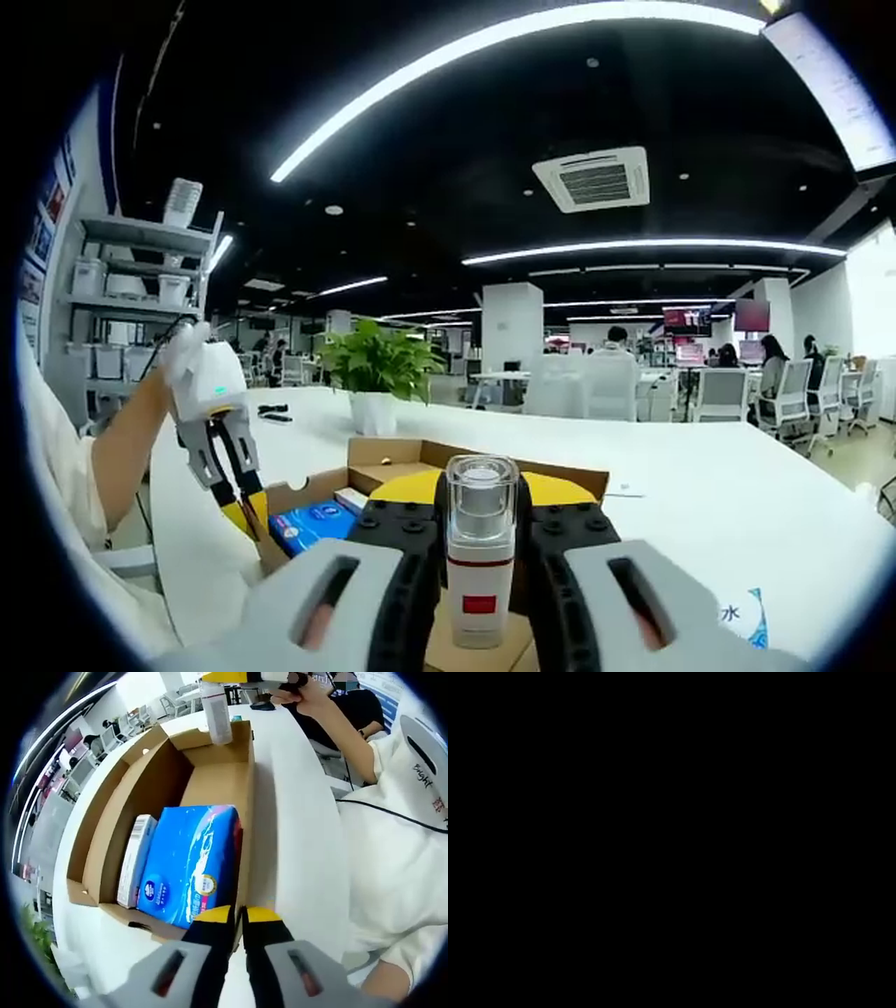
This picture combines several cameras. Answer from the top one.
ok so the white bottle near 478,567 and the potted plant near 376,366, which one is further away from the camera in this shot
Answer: The potted plant
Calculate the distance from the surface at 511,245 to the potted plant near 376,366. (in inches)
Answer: Around 136.0 in
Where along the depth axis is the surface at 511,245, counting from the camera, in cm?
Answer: Around 384.5 cm
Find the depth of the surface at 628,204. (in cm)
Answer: Around 236.8 cm
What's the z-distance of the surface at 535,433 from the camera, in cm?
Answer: Around 86.9 cm
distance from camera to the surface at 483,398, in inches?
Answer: Around 179.0 in
